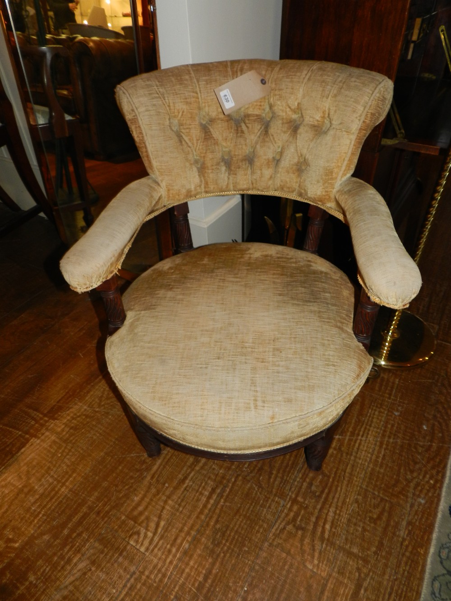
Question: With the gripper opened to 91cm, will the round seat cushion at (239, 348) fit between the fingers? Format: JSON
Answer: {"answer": true}

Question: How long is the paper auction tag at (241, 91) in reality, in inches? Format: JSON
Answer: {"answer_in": 4.6}

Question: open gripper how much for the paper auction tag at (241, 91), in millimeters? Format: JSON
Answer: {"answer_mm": 66}

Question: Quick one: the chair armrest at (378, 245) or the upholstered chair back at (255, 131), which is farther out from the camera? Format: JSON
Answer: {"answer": "upholstered chair back"}

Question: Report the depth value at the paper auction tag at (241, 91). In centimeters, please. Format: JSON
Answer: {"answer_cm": 122.9}

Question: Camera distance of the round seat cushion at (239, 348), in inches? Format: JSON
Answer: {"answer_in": 41.7}

